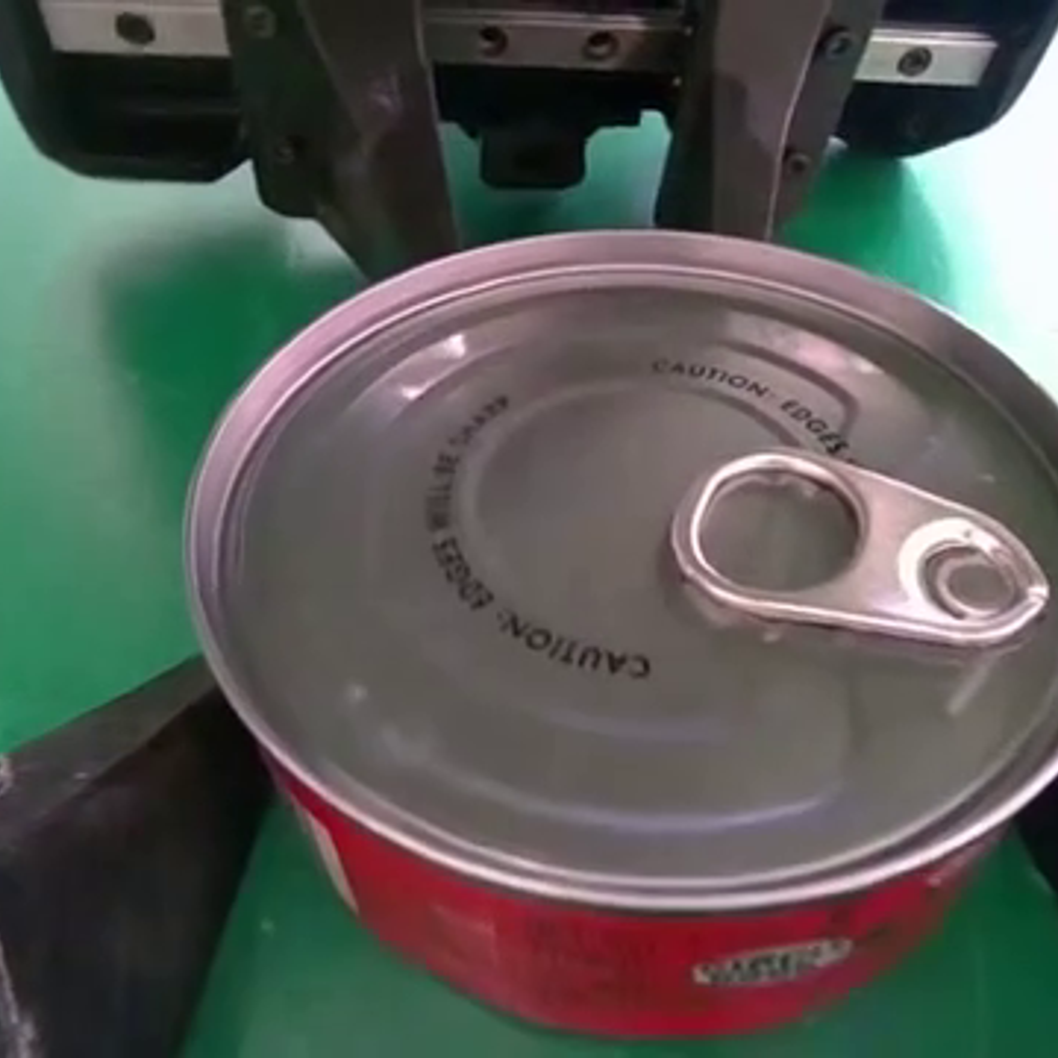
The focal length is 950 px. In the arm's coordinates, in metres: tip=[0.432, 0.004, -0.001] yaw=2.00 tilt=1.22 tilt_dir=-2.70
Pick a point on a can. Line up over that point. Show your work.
Can: at (653, 615)
Spot straight below the gripper: (657, 693)
Gap right in the picture: about -0.002 m
Gap up in the picture: about -0.007 m, after correcting for the viewing angle (in raw pixels, the point is above the landing spot)
Picture right, in the arm's axes = (cos(yaw), sin(yaw)) = (cos(2.00), sin(2.00)) = (-0.416, 0.909)
Picture up, in the arm's axes = (-sin(yaw), cos(yaw)) = (-0.909, -0.416)
Move = gap right * picture right + gap up * picture up = -0.002 * (-0.416, 0.909) + (-0.007) * (-0.909, -0.416) = (0.007, 0.001) m
Goal = tip + move = (0.432, 0.004) + (0.007, 0.001) = (0.439, 0.005) m
Length of the move = sqrt(0.007^2 + 0.001^2) = 0.007 m
Lined up before moving (within 0.02 m)? 0.007 < 0.02, so yes
